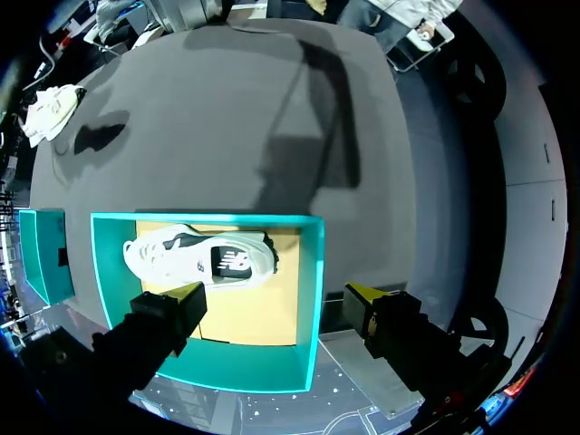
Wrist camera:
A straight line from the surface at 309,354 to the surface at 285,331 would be 135 mm long.
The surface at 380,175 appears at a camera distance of 374 mm.
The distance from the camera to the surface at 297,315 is 346 mm.
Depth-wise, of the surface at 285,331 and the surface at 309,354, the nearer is the surface at 309,354.
